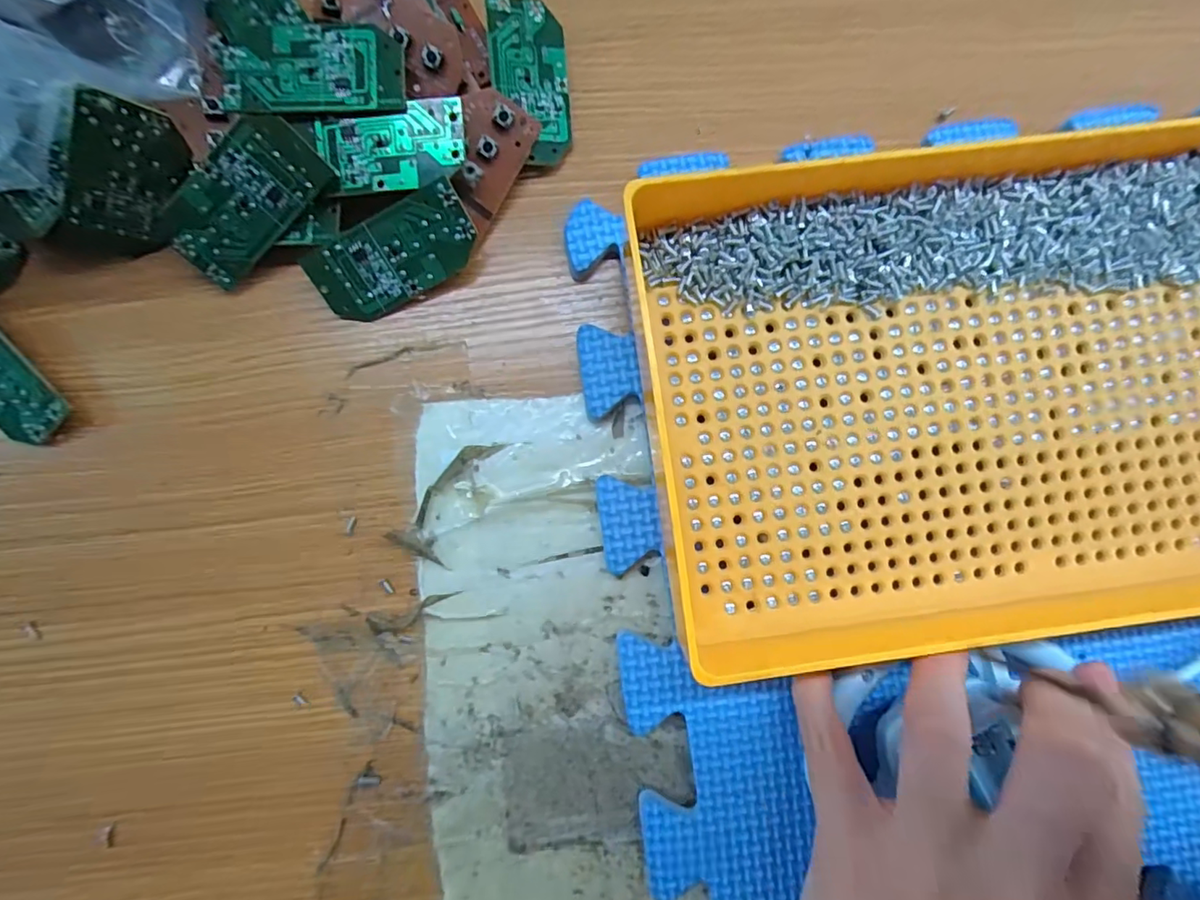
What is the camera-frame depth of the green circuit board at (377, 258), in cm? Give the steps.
Edge pixels: (322, 297), (468, 215)
True size across the view ≈ 6.0 cm
Size in pixels = sqrt((468 - 322)^2 + (297 - 215)^2) = 167 px
Focal length ≈ 560 px
Depth = focal length * true size / size in pixels = 560 * 6.0 / 167 = 20.1 cm
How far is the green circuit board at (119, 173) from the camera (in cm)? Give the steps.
Edge pixels: (136, 102), (106, 255)
True size across the view ≈ 5.3 cm
Size in pixels = sqrt((136 - 106)^2 + (255 - 102)^2) = 156 px
Depth = focal length * true size / size in pixels = 560 * 5.3 / 156 = 19.0 cm
